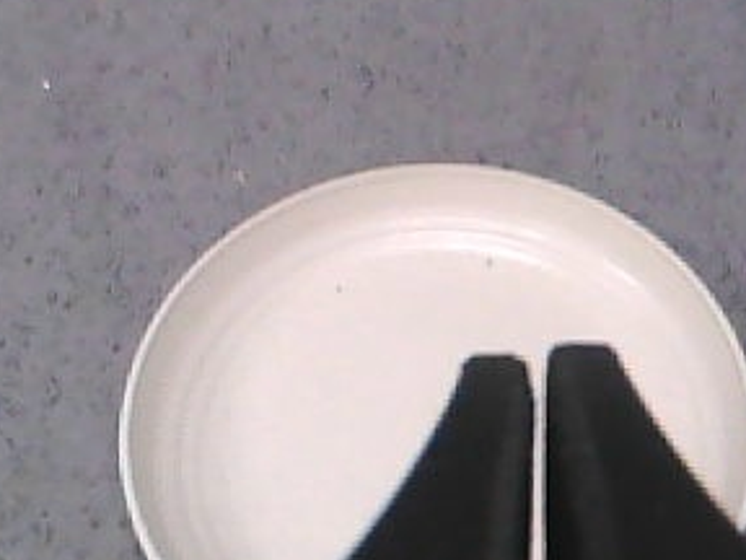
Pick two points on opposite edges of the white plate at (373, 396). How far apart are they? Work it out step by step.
Real size ~ 19.3 cm
Edge pixels: (122, 464), (715, 304)
Size in the image = sqrt((715 - 122)**2 + (464 - 304)**2) = 614 px
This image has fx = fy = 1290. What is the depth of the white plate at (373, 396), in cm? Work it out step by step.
Depth = focal length * real size / size in the image = 1290 * 19.3 / 614 = 40.5 cm
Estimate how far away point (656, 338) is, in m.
0.436
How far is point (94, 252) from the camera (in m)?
0.463
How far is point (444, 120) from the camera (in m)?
0.525
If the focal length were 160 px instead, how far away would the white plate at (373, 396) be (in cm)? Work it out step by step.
Depth = focal length * real size / size in the image = 160 * 19.3 / 614 = 5.0 cm
